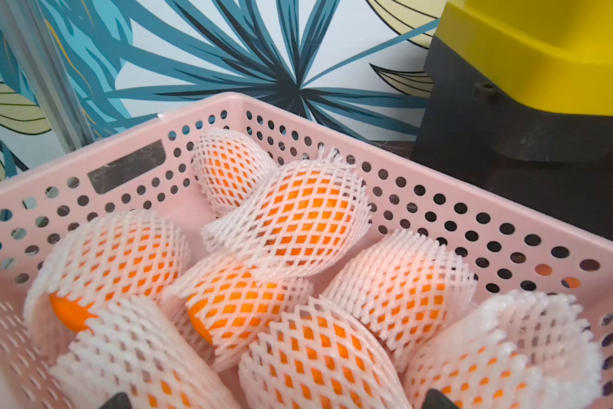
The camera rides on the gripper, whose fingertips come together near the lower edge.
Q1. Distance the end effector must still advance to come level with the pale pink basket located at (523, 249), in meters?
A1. 0.104 meters.

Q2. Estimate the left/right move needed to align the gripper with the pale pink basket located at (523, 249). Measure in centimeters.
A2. 16.2 centimeters to the right.

